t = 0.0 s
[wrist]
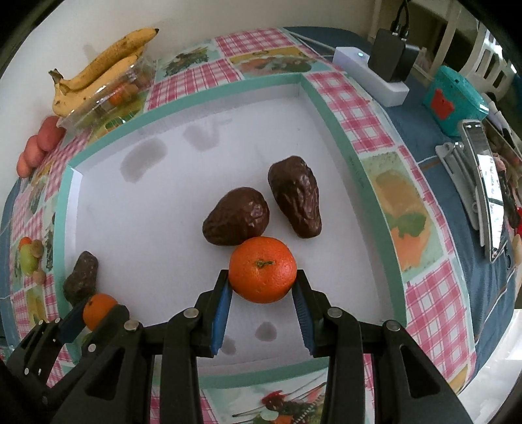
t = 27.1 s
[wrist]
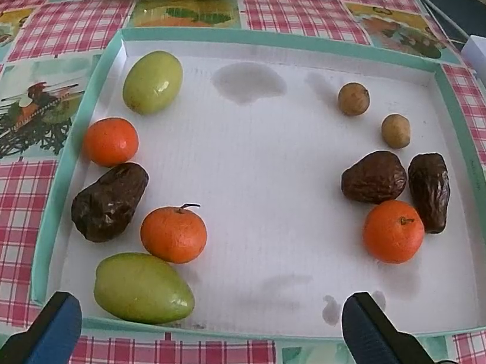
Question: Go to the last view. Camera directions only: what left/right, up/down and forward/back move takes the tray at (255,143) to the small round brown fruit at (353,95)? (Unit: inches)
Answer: right: 3.0 inches; up: 1.5 inches; back: 0.2 inches

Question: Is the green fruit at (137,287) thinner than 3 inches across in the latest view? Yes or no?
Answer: yes

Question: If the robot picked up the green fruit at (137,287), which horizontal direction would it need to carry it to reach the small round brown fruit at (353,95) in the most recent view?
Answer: right

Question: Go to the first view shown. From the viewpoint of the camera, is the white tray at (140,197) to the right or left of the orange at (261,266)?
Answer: left

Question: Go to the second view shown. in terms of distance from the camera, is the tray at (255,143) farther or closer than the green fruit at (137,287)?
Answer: farther

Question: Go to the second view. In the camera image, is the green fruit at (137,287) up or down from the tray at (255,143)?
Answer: down

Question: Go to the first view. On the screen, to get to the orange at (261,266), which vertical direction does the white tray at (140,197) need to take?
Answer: down

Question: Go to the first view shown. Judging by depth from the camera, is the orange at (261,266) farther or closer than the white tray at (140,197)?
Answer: closer

